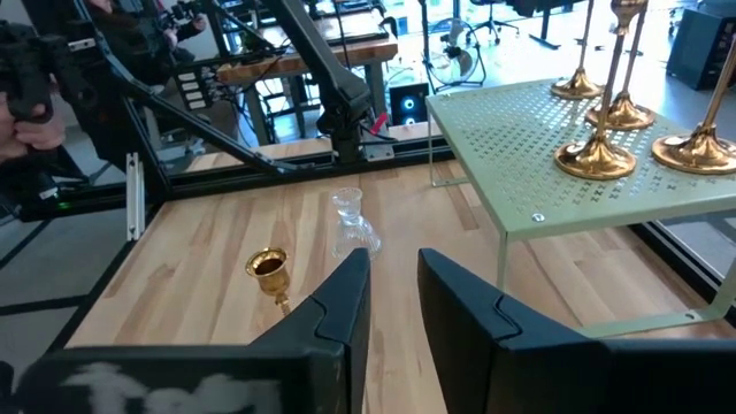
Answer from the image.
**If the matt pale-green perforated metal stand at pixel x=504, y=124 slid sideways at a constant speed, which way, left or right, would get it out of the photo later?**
Left.

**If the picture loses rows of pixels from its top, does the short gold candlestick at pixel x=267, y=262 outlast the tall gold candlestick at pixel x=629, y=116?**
Yes.

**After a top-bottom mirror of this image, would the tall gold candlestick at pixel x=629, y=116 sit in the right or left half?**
Right.

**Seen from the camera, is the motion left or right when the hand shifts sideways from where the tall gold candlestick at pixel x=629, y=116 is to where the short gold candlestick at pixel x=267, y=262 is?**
Left.

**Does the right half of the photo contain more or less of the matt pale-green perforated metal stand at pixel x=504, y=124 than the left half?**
More.

